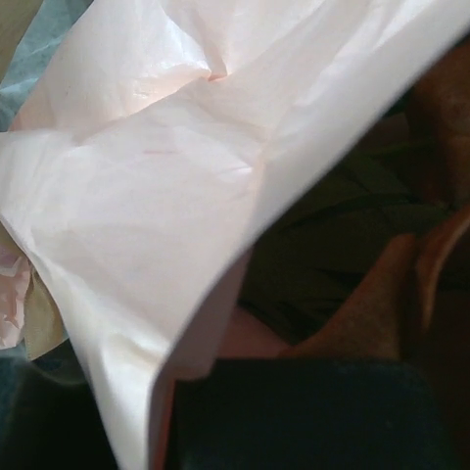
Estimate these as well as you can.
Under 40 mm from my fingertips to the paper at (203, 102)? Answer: no
